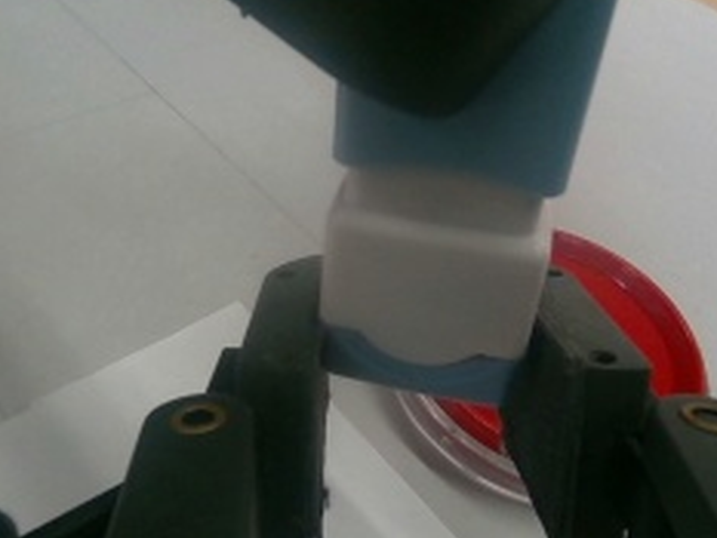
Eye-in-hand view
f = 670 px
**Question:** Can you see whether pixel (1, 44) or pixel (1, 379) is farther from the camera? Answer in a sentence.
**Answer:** Out of pixel (1, 44) and pixel (1, 379), the one further from the camera is pixel (1, 44).

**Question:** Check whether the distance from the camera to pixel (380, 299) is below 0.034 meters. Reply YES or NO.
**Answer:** NO

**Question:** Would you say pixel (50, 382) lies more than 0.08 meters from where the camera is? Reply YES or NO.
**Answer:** YES

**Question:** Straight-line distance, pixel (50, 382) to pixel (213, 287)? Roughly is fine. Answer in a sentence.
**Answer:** The straight-line distance between pixel (50, 382) and pixel (213, 287) is 0.05 meters.

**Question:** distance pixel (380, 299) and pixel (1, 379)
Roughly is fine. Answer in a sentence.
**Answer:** Pixel (380, 299) and pixel (1, 379) are 0.11 meters apart.

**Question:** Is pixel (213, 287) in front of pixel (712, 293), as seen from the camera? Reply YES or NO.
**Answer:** YES

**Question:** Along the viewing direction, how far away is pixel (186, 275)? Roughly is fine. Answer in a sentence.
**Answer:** The range from the camera to pixel (186, 275) is 0.18 meters.

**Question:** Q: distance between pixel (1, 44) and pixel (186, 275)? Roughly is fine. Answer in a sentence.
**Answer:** The straight-line distance between pixel (1, 44) and pixel (186, 275) is 0.13 meters.

